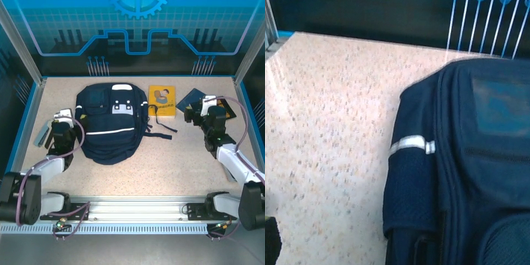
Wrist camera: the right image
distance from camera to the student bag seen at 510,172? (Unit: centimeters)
I'd estimate 22.3 centimeters.
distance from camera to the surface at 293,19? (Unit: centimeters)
I'd estimate 50.6 centimeters.
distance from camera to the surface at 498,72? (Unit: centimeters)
I'd estimate 31.6 centimeters.
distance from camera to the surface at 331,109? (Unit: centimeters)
I'd estimate 35.5 centimeters.
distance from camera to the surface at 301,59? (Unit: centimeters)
I'd estimate 43.7 centimeters.
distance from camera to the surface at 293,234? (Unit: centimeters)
I'd estimate 24.1 centimeters.
